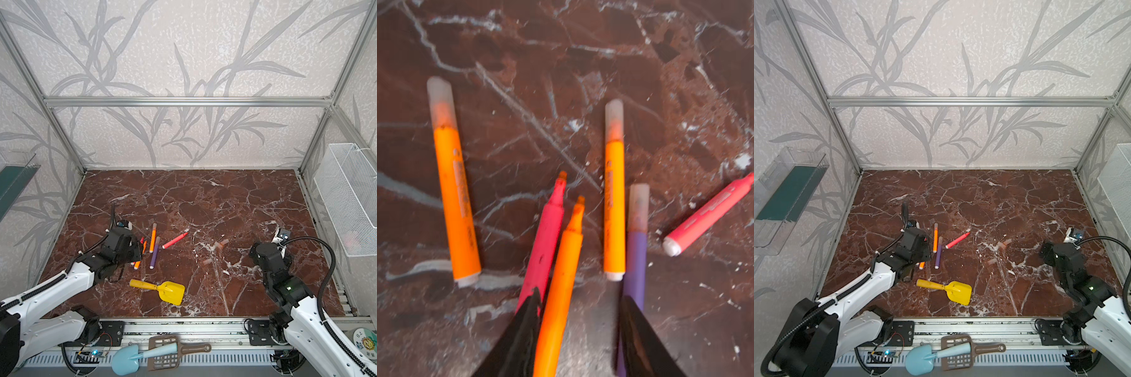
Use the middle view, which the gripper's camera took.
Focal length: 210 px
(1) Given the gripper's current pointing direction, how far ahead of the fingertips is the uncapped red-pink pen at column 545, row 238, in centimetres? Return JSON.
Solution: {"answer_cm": 5.4}
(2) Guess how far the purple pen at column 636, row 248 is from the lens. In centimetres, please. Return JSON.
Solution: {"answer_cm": 15.5}
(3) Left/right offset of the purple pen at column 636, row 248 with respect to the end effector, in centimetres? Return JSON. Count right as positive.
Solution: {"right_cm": 4.3}
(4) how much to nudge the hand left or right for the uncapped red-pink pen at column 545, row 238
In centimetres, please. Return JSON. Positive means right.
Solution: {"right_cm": -2.1}
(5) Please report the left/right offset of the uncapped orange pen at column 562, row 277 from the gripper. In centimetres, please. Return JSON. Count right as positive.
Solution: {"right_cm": -1.0}
